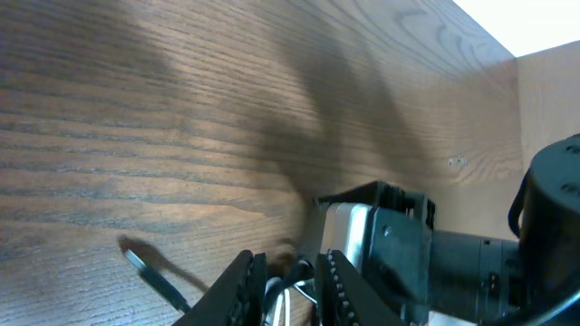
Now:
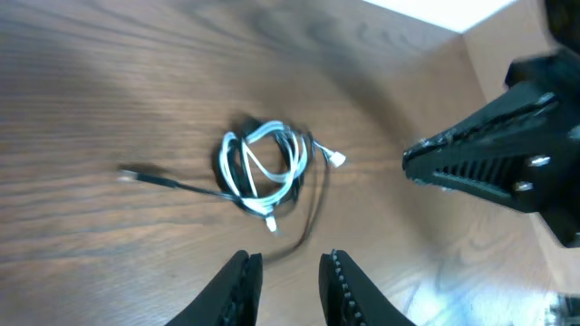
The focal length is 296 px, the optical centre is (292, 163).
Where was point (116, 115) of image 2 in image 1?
[197, 61]
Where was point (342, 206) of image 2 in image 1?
hidden
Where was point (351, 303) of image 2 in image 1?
on the gripper
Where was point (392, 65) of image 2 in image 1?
[458, 76]
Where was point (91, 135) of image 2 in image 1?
[166, 79]
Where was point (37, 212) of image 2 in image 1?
[91, 164]
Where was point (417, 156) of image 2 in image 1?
moved
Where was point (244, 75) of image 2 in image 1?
[331, 49]
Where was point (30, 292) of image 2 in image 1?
[69, 264]
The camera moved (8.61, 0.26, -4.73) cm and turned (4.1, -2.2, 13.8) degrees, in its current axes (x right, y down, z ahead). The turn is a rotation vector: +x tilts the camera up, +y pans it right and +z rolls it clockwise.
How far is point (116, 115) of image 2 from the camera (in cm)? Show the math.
Same point in image 1: (197, 61)
Lens distortion: small
With the camera's turn undone = (197, 61) rotated by (-4.1, 2.2, -13.8) degrees = (193, 108)
Shift in x = 193 - 116 = 77 px
Pixels from centre = 193 - 292 = -99 px
Depth = (focal length · move right - pixels from centre · move ahead) / shift = (296 · 8.61 - (-99) · (-4.73)) / 77 = (2548.56 - 468.27) / 77 = 2080.29 / 77 = 27.0 cm
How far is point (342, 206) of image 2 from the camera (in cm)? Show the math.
Same point in image 1: hidden, so can't triangulate
Depth by eye ≈ 40.9 cm
